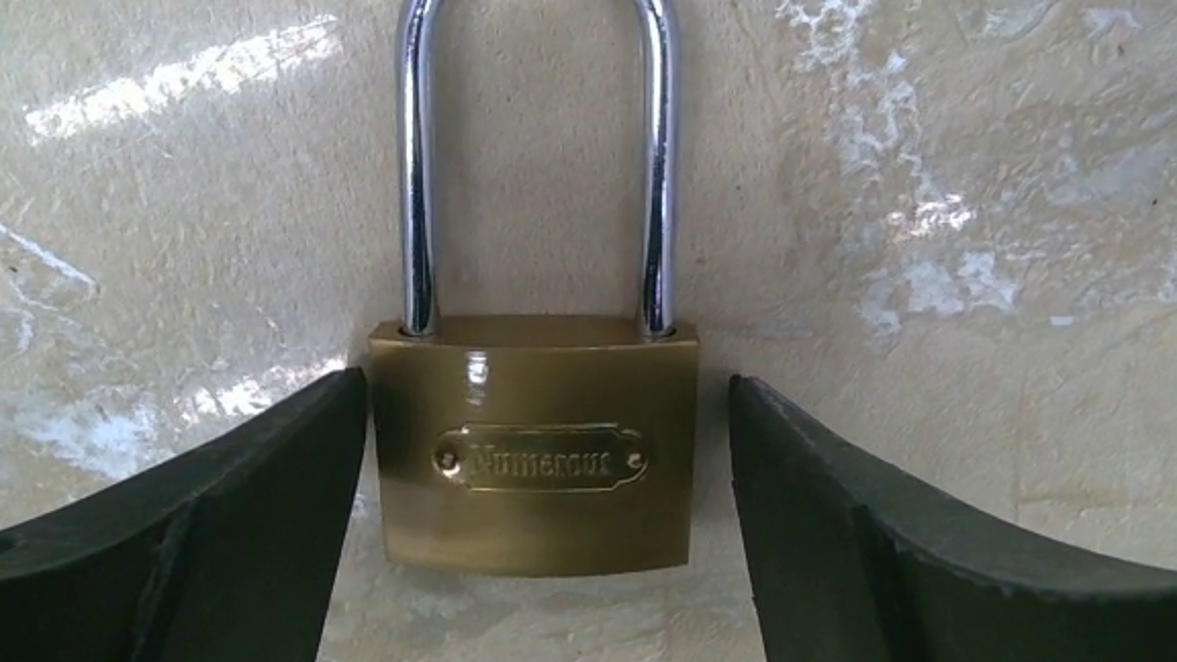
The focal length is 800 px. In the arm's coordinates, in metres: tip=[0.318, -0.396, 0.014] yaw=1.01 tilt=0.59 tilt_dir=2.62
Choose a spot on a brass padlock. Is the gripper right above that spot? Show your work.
Brass padlock: at (538, 434)
Spot straight below the gripper: (545, 389)
Error right in the image ≈ 0.000 m
Error up in the image ≈ -0.004 m
Image right, in the arm's axes = (cos(yaw), sin(yaw)) = (cos(1.01), sin(1.01)) = (0.532, 0.847)
Image up, in the arm's axes = (-sin(yaw), cos(yaw)) = (-0.847, 0.532)
Move = error right × image right + error up × image up = 0.000 × (0.532, 0.847) + (-0.004) × (-0.847, 0.532) = (0.003, -0.002) m
New position = tip + move = (0.318, -0.396) + (0.003, -0.002) = (0.321, -0.398) m
Distance to move = √(0.003² + (-0.002)²) = 0.004 m
Lined up (within 0.02 m)? 0.004 < 0.02, so yes
